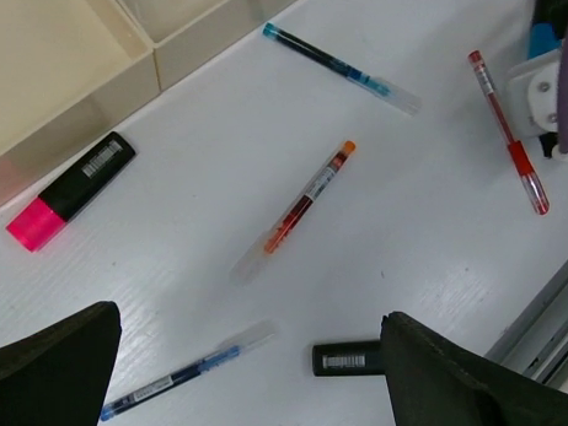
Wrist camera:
Query: Going 60 centimetres along the direction the fingers point: short of the blue pen at pixel 378,86 still?
Result: Nope
Query: The blue pen at pixel 378,86, left or right of the fingertips, and how much, in centimeters? No need to be exact.
Result: Right 9 centimetres
